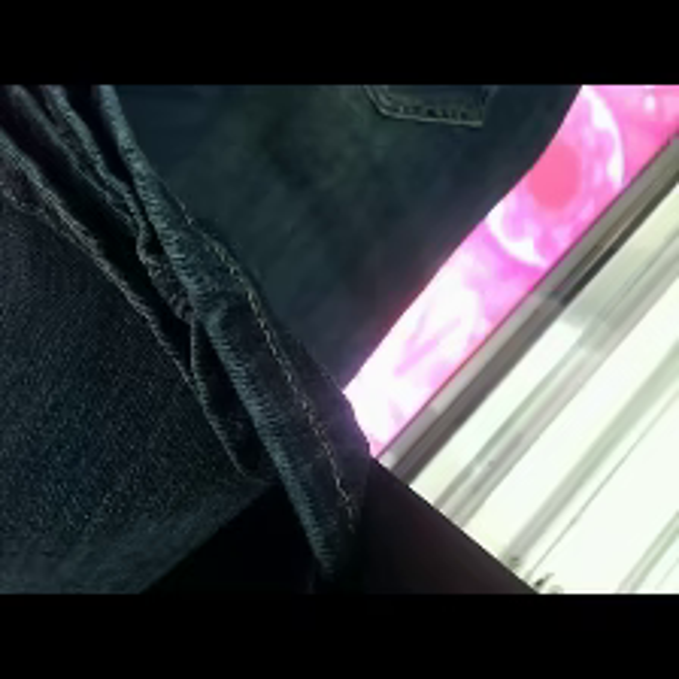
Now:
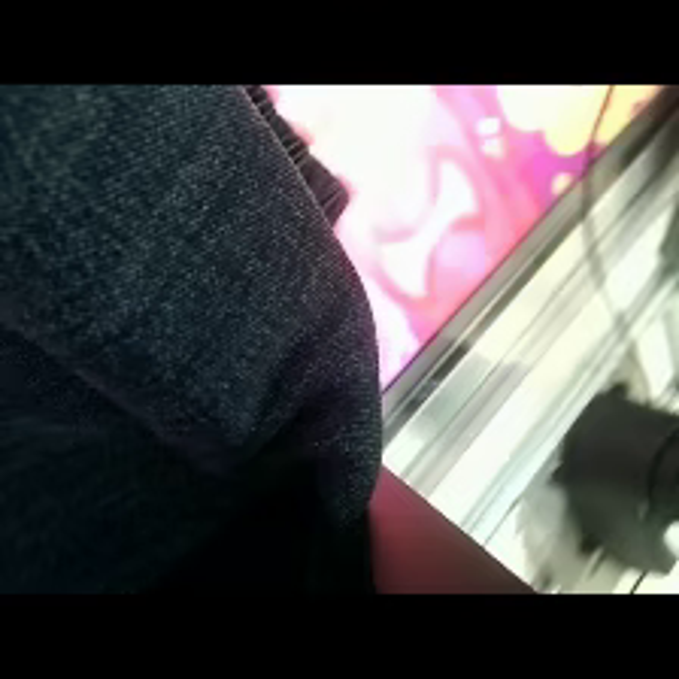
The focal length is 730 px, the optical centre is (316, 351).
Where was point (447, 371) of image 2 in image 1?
[627, 234]
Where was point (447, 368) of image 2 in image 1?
[627, 231]
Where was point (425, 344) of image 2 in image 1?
[604, 205]
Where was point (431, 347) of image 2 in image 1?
[611, 209]
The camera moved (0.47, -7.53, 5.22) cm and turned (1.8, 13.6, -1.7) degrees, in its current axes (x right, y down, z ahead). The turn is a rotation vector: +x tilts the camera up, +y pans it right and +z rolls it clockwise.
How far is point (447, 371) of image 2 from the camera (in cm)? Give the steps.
Same point in image 1: (627, 234)
Lens distortion: small
Without the rotation = (627, 234) rotated by (-1.8, -13.6, 1.7) degrees = (440, 271)
Disparity in y = 271 − 371 = -100 px
Pixels from centre = 271 − 351 = -80 px
Depth = (focal length × move down − pixels from centre × move ahead) / disparity = (730 × (-7.53) − (-80) × 5.22) / (-100) = (-5496.9 − (-417.6)) / (-100) = -5079.3 / (-100) = 50.8 cm
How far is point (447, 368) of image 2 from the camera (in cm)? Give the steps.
Same point in image 1: (627, 231)
Lens distortion: small
Without the rotation = (627, 231) rotated by (-1.8, -13.6, 1.7) degrees = (440, 268)
Disparity in y = 268 − 368 = -100 px
Pixels from centre = 268 − 351 = -83 px
Depth = (focal length × move down − pixels from centre × move ahead) / disparity = (730 × (-7.53) − (-83) × 5.22) / (-100) = (-5496.9 − (-433.26)) / (-100) = -5063.64 / (-100) = 50.6 cm
